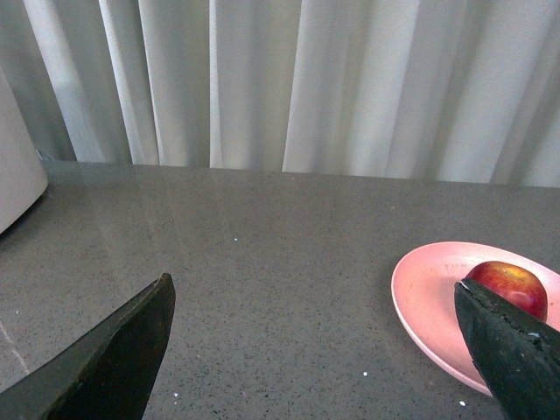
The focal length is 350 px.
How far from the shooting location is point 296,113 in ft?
2.13

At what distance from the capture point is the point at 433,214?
592mm

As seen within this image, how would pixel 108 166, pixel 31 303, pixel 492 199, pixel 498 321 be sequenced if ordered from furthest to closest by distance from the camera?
pixel 108 166 > pixel 492 199 > pixel 31 303 > pixel 498 321

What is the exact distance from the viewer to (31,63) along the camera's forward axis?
0.69 m

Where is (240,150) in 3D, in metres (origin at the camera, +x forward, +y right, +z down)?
(0.714, -0.080, -0.131)

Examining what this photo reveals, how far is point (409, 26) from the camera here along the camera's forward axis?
554 millimetres

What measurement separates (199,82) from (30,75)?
348 millimetres

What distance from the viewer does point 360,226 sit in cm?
56.1

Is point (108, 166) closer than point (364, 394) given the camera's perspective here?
No

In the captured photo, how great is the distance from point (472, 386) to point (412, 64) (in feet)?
1.64

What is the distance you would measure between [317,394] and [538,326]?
286 millimetres

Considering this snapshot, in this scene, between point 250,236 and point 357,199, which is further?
point 357,199

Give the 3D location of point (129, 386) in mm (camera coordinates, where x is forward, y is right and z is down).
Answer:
(77, -33, 38)

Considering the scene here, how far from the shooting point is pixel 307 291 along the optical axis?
435 mm

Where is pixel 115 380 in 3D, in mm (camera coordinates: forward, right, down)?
(72, -34, 34)

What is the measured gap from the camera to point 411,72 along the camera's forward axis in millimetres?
598

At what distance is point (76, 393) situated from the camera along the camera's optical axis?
2.39 inches

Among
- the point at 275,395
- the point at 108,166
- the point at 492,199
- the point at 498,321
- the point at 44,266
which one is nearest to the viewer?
the point at 498,321

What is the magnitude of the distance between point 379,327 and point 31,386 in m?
0.37

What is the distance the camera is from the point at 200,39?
63.1cm

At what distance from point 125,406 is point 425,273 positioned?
443 mm

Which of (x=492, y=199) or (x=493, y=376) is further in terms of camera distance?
(x=492, y=199)

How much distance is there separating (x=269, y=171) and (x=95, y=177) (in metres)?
0.36
